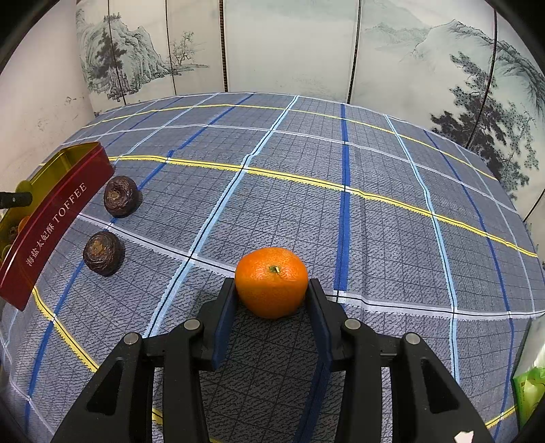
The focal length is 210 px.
<question>the orange mandarin, width
(Unit: cm) Use a full sentence.</question>
<answer>To grasp the orange mandarin, the gripper must open about 3.8cm.</answer>
<question>Between the orange mandarin and the blue-grey checked cloth, which is at greater depth? Use a full sentence.</question>
<answer>Comparing the orange mandarin with the blue-grey checked cloth, the object at greater depth is the blue-grey checked cloth.</answer>
